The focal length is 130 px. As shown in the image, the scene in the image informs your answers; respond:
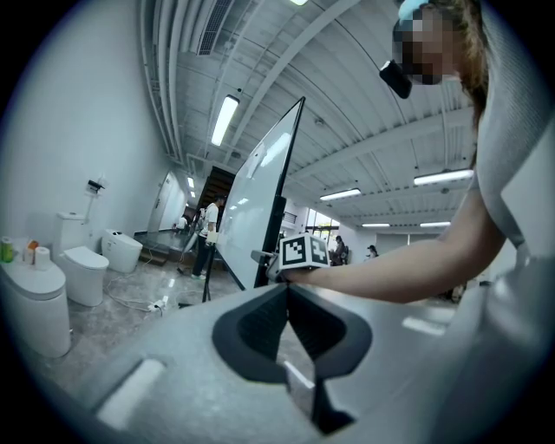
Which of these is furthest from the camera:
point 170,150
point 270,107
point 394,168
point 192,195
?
point 192,195

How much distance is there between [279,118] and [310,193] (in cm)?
249.9

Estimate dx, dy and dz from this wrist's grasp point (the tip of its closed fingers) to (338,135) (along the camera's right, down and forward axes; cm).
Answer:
(88.5, -136.4, 163.5)

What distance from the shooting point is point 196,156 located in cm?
261.6

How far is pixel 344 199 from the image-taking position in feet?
12.14

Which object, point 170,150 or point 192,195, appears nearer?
point 170,150

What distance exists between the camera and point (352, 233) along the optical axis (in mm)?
4577

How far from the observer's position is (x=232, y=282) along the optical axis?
240.3 cm

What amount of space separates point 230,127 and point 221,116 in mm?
608

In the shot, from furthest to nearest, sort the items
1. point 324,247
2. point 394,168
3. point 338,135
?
point 394,168
point 338,135
point 324,247

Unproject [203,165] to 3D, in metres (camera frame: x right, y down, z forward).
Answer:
(-2.283, -1.587, 3.331)

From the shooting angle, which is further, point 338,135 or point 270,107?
point 338,135

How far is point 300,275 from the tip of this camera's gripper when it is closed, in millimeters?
128

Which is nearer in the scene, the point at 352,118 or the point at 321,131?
the point at 352,118

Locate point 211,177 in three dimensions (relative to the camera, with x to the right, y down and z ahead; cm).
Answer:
(-204.9, -122.7, 344.7)

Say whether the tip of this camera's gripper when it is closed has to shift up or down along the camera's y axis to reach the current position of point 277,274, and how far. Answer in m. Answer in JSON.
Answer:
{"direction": "down", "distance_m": 0.053}

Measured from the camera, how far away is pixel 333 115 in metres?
1.43

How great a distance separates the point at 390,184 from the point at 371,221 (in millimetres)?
1903

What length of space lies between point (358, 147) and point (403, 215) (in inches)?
137.20

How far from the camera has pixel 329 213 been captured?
13.813 ft

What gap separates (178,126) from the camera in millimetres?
1684

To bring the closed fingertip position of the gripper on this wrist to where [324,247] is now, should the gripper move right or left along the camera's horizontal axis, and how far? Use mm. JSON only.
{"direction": "right", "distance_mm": 80}

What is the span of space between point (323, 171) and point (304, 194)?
129.1cm

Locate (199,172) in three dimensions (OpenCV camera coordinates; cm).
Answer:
(-263.0, -151.0, 363.6)

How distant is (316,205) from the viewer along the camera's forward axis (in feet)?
13.52

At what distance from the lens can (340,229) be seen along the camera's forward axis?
4.64 m

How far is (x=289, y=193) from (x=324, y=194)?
1.07m
